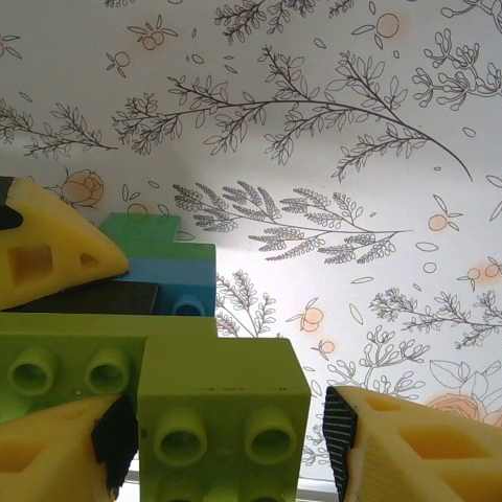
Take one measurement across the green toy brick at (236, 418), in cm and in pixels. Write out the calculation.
Actual span ≈ 3.2 cm
Opposite edges: (138, 418), (306, 418)
Span in pixels = 306 − 138 = 168 px
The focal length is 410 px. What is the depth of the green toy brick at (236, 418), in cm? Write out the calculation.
Distance from the camera = focal length × actual span ÷ span in pixels = 410 × 3.2 ÷ 168 = 7.8 cm
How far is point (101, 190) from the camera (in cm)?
18.4
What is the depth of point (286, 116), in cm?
17.5
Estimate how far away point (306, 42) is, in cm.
16.5
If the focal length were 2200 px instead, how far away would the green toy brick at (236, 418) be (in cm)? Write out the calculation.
Distance from the camera = focal length × actual span ÷ span in pixels = 2200 × 3.2 ÷ 168 = 41.9 cm
